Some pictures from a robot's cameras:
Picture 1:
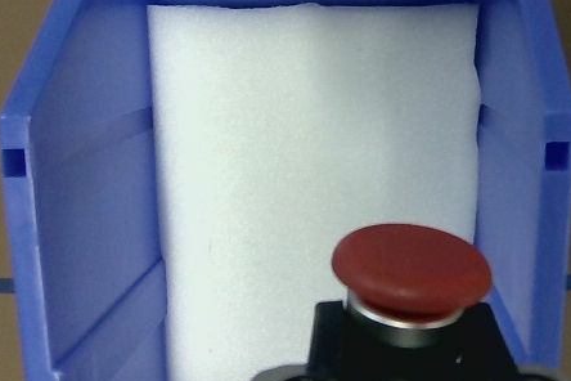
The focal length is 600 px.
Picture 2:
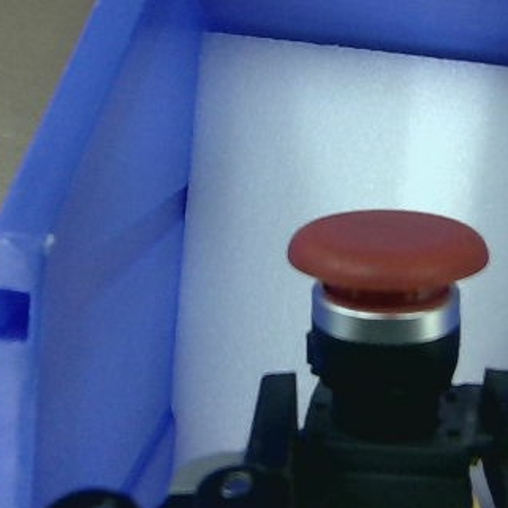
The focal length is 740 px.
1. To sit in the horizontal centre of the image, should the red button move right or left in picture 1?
left
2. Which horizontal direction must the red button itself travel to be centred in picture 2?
left
